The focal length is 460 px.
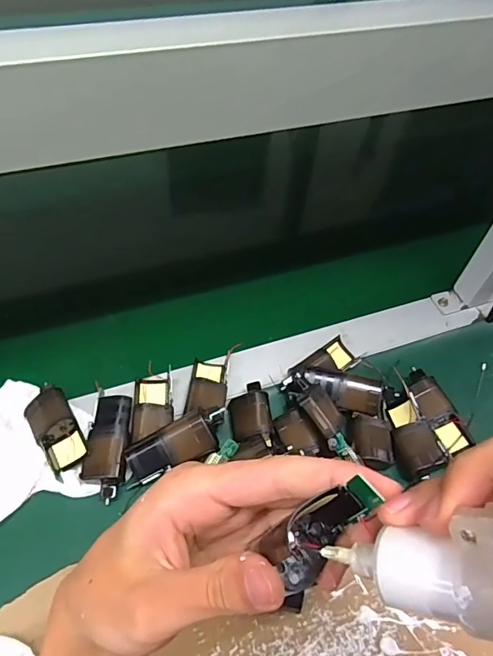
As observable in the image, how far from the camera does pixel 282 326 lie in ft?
2.38

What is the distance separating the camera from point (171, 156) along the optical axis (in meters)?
0.83

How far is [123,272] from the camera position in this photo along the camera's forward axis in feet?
2.91

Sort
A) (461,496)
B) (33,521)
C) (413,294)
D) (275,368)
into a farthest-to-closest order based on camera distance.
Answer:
1. (413,294)
2. (275,368)
3. (33,521)
4. (461,496)

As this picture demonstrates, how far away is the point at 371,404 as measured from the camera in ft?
1.46

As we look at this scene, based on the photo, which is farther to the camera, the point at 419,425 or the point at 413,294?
the point at 413,294

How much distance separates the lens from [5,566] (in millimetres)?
367

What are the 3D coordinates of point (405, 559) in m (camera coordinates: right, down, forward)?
(0.048, 0.070, 0.140)

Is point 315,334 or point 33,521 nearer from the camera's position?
point 33,521

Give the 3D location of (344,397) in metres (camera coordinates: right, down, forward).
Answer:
(0.094, 0.067, 0.445)

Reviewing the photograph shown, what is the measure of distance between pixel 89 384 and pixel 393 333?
0.71 meters

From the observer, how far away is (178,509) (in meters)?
0.19

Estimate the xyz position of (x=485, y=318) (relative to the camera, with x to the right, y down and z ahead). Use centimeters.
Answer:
(28.3, -1.1, 55.1)

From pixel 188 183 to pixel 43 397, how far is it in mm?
537

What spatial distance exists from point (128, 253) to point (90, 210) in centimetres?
10.1

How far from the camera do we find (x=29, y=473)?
0.40 meters

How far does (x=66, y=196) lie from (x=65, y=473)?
0.59 metres

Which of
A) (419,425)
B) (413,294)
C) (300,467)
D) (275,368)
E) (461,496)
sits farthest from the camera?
(413,294)

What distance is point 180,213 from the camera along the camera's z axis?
867 mm

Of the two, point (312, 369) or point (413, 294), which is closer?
point (312, 369)

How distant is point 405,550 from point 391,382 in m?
0.34

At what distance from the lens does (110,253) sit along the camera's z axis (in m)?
0.88

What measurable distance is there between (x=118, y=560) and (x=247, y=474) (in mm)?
68
